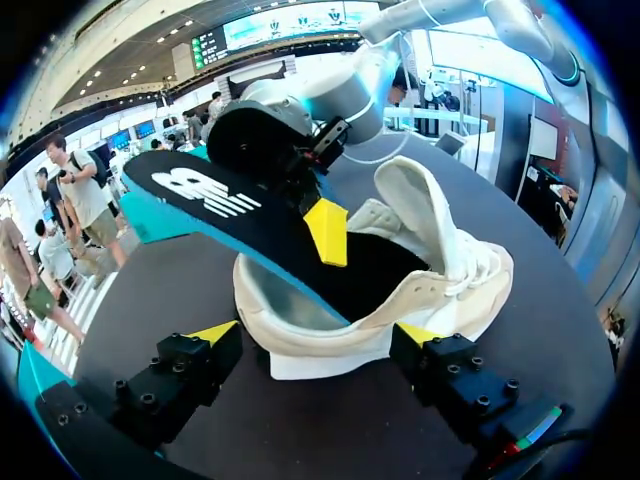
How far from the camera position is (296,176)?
0.558ft

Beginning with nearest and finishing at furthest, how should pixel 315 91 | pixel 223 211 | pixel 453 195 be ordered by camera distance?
pixel 223 211, pixel 315 91, pixel 453 195

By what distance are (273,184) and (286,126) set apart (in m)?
0.054

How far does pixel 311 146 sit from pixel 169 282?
31.9cm

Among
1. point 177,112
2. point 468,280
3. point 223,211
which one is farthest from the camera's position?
point 177,112

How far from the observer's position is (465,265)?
12.3cm

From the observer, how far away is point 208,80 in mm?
4878

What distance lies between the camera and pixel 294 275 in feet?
0.340

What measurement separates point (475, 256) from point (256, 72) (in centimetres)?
748.6

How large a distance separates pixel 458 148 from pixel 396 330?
4.183ft

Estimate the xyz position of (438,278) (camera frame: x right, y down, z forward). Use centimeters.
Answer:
(7.1, 2.0, 10.9)

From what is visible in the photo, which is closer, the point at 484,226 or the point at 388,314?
the point at 388,314

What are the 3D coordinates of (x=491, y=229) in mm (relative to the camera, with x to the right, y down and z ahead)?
(309, -28, 282)

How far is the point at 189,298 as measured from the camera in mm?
267

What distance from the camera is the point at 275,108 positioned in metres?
0.212

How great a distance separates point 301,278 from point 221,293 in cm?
21.2

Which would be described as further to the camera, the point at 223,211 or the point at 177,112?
the point at 177,112

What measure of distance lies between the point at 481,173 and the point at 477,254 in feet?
6.579

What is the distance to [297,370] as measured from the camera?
16.0 centimetres

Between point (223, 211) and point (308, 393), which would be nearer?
point (223, 211)

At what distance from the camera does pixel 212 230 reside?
0.281 feet

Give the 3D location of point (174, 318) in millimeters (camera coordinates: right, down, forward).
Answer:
(-204, 105, 238)

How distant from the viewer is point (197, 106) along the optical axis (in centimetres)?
513.9
